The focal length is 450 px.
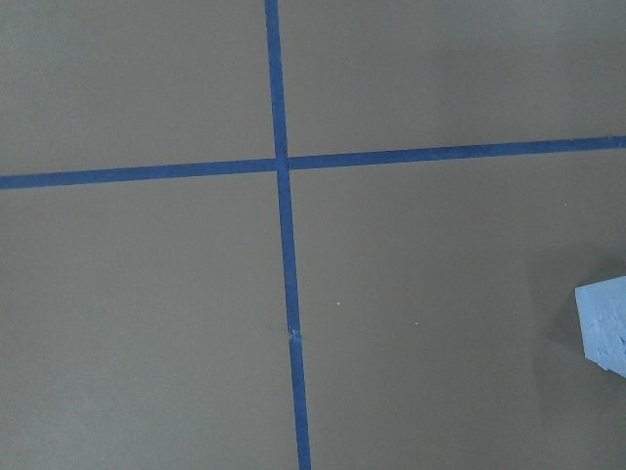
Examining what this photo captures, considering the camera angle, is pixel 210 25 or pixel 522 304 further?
pixel 522 304

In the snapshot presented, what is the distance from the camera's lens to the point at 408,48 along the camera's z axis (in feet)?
1.187

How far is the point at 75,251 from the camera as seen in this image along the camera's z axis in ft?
1.169

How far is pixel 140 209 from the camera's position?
357 mm

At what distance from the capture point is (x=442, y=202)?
1.210 ft

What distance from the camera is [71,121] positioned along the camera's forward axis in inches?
13.85

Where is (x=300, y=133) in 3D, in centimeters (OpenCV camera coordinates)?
(-1.0, -8.2, 36.1)

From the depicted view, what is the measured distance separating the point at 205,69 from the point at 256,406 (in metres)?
0.271

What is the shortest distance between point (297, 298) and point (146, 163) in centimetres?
16.0

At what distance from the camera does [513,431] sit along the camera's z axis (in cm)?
38.1

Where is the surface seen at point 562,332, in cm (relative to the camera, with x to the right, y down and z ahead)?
(20.8, 7.9, 37.9)

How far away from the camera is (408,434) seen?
0.376m

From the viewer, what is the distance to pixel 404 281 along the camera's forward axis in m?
0.370

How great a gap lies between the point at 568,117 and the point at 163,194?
1.091 ft

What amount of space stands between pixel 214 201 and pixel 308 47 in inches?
5.58

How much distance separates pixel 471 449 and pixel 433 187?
0.221 meters

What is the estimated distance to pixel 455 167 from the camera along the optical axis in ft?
1.207

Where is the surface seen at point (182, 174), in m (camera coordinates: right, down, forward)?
(-0.103, -0.049, 0.358)

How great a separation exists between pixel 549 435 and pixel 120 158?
418mm

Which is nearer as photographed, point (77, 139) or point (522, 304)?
point (77, 139)
